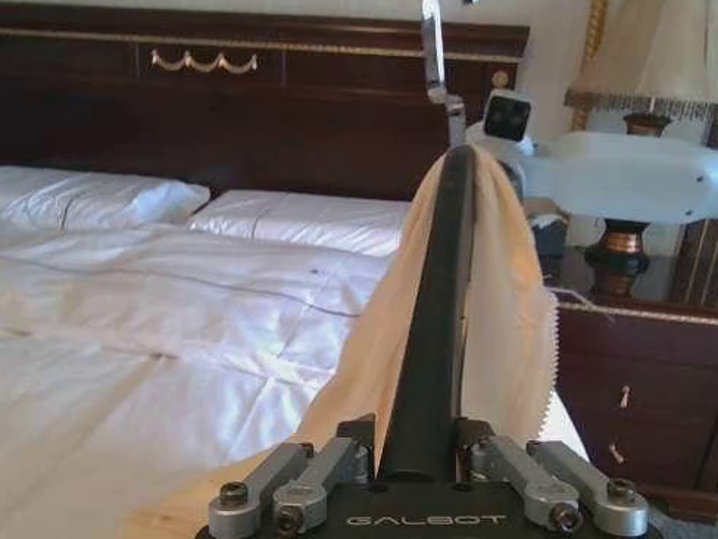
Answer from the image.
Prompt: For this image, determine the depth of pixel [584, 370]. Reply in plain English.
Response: It's 141.8 cm away.

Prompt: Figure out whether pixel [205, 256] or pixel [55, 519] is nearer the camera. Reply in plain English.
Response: It's pixel [55, 519].

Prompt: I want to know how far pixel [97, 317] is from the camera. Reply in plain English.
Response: I'd estimate 97.5 cm.

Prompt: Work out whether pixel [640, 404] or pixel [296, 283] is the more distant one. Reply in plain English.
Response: Pixel [640, 404] is further.

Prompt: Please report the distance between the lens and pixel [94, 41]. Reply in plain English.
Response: 190.6 cm.

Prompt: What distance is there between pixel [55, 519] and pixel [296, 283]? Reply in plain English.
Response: 59.9 cm or so.

